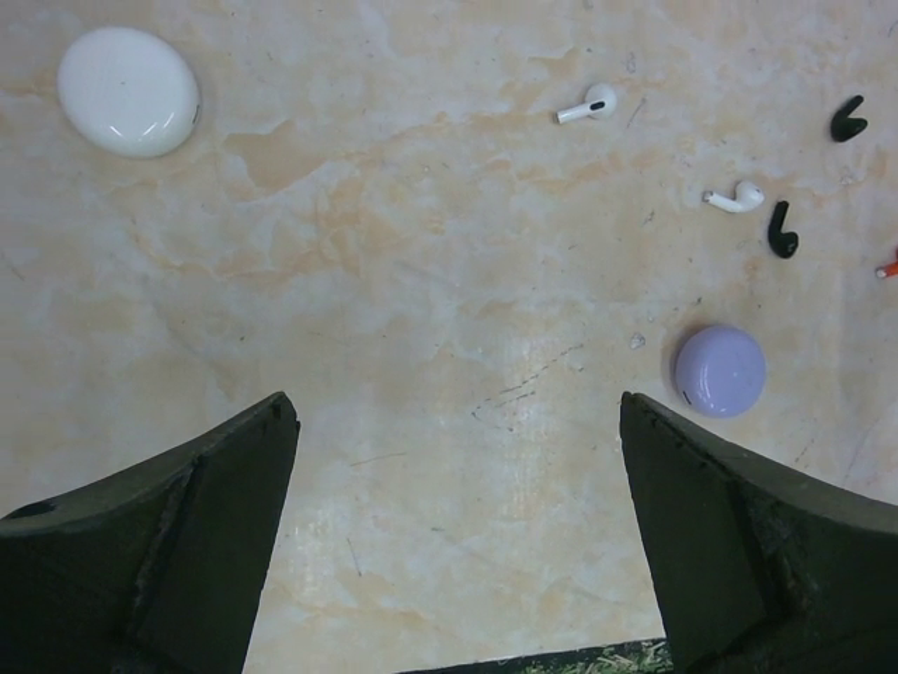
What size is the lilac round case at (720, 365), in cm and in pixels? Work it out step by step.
Real size: about 4.7 cm
Opposite edges: (720, 326), (720, 416)
Size in pixels = 416 - 326 = 90 px
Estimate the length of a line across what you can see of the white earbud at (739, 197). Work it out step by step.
Real size: about 2.6 cm
Opposite edges: (714, 205), (761, 191)
Size in pixels = sqrt((761 - 714)^2 + (205 - 191)^2) = 49 px
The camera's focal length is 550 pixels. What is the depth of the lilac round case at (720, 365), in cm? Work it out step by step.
Depth = focal length * real size / size in pixels = 550 * 4.7 / 90 = 28.7 cm
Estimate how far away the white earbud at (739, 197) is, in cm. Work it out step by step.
Depth = focal length * real size / size in pixels = 550 * 2.6 / 49 = 29.2 cm
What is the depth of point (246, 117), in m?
0.240
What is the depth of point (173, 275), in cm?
23.4
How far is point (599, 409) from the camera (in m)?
0.288
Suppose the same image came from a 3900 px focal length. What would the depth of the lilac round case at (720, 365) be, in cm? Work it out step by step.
Depth = focal length * real size / size in pixels = 3900 * 4.7 / 90 = 203.7 cm
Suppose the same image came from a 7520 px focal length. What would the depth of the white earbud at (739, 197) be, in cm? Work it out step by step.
Depth = focal length * real size / size in pixels = 7520 * 2.6 / 49 = 399.0 cm
